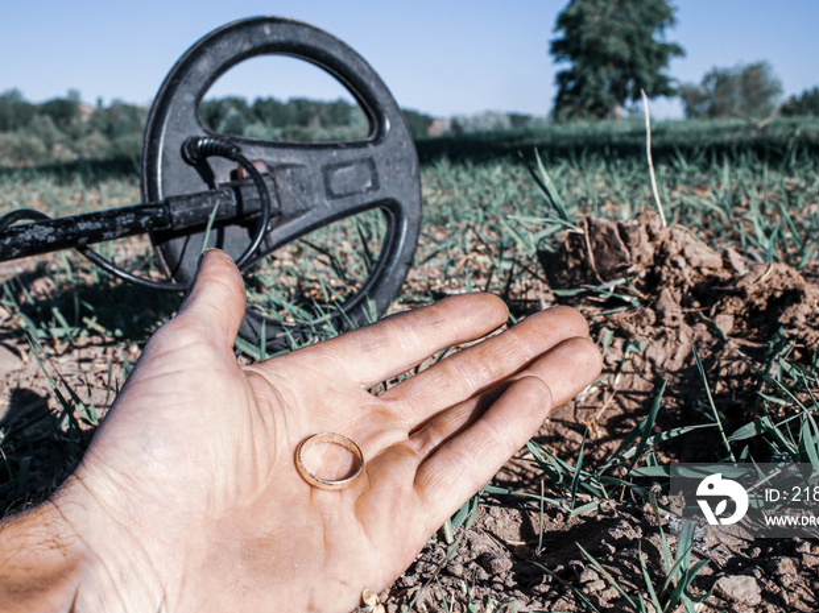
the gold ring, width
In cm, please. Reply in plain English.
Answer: 2.1 cm wide.
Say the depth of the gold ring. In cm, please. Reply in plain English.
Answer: The camera is 23.6 cm from the gold ring.
